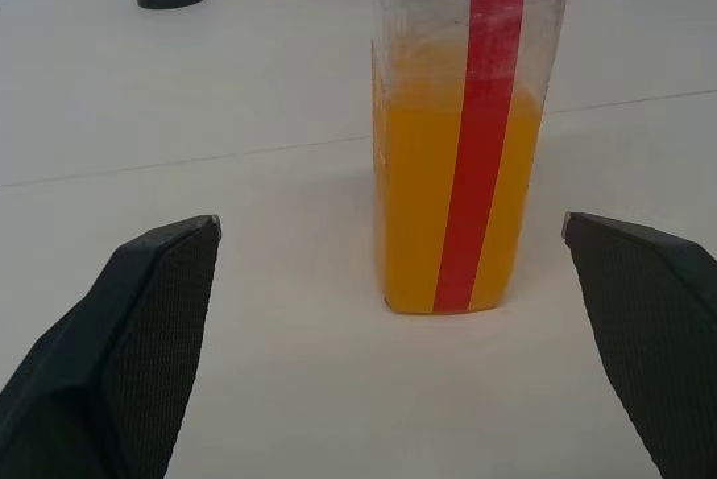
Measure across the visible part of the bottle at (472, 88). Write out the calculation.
Real span ≈ 4.5 cm
Edge pixels: (373, 82), (544, 93)
Span in pixels = √((544 - 373)² + (93 - 82)²) = 171 px
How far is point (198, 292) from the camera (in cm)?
9.0
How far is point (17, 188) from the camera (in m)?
0.257
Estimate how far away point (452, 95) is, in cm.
13.4
